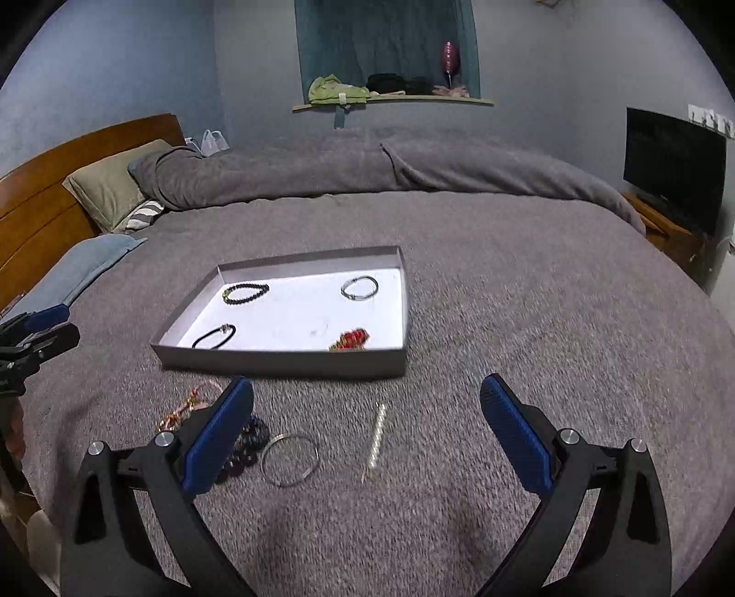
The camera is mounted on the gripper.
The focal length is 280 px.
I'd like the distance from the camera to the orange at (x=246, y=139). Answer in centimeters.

Not in frame.

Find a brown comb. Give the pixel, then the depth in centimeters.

Not in view.

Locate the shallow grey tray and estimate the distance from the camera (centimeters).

(x=276, y=361), 23.9 cm

